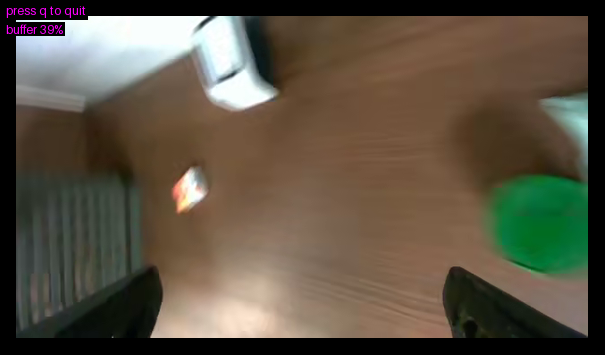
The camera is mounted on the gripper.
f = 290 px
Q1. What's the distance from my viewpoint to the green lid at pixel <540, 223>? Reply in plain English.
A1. Measured from the camera, the green lid at pixel <540, 223> is 19.1cm away.

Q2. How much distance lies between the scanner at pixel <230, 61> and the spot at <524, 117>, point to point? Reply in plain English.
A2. The scanner at pixel <230, 61> and the spot at <524, 117> sit about 35.2cm from each other.

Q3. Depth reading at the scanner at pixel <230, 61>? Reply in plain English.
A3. The image puts the scanner at pixel <230, 61> at a depth of 40.7cm.

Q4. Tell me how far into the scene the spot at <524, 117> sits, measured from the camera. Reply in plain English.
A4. The image puts the spot at <524, 117> at a depth of 26.3cm.

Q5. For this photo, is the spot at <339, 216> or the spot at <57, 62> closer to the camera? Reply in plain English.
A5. Of the spot at <339, 216> and the spot at <57, 62>, the shallower in depth is the spot at <339, 216>.

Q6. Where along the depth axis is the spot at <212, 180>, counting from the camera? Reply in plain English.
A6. From the lens, the spot at <212, 180> is about 54.9cm away.

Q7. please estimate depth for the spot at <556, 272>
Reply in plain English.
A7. From where the picture was taken, the spot at <556, 272> is about 18.7cm away.

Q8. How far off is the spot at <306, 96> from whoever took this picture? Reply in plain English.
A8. The range from the camera to the spot at <306, 96> is 41.4cm.

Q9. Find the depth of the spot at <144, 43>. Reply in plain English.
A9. The z-distance from the camera to the spot at <144, 43> is 56.0cm.

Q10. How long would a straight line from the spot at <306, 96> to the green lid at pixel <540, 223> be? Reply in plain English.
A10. The real-world distance between the spot at <306, 96> and the green lid at pixel <540, 223> is approximately 30.6cm.

